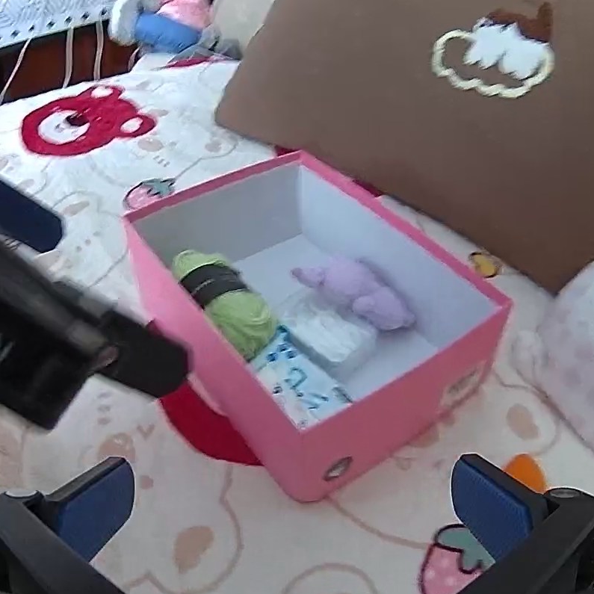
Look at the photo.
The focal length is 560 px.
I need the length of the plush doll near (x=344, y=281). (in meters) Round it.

0.10 m.

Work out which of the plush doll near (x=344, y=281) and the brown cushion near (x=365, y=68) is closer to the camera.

The plush doll.

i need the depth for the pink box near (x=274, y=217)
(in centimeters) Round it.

60 cm.

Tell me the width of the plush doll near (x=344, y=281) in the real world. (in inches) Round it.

2 in.

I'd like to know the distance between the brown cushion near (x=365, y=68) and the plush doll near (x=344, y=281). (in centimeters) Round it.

32 cm.

